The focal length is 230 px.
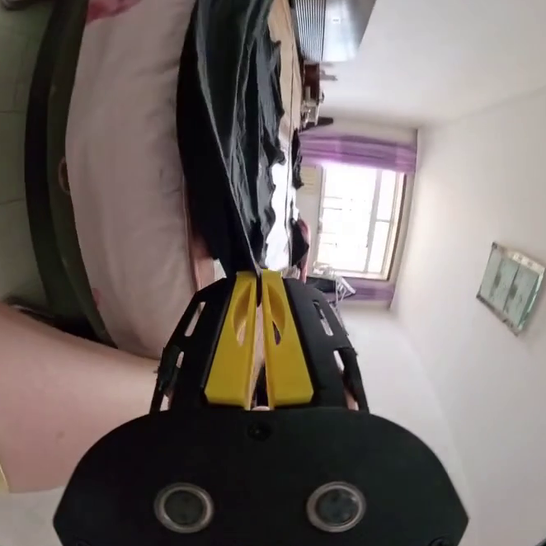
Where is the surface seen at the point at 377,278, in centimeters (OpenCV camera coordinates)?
(282.1, 19.1, 600.7)

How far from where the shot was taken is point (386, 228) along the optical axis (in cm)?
546.0

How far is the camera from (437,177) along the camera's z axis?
375.1 cm

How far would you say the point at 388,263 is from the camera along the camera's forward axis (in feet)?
18.638

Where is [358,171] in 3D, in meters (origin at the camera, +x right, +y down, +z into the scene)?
(2.051, -2.352, 4.979)

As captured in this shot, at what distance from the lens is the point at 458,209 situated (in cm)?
320.3

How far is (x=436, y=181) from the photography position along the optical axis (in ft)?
12.446

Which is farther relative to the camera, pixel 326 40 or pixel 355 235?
pixel 355 235

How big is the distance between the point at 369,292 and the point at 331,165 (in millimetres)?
3364

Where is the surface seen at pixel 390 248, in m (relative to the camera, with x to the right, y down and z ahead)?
(3.016, -0.561, 5.557)

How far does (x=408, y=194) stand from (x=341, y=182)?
1684 mm

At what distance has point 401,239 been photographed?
533.9cm

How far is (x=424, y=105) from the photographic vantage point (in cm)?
281.8

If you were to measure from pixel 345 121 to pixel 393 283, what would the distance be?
419.9 cm

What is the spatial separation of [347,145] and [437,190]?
2.180 metres

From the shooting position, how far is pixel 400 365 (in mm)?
4334

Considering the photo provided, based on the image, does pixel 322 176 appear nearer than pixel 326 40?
No

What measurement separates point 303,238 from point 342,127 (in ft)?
13.676

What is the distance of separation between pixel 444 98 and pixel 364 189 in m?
2.914

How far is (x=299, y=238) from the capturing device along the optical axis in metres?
1.833
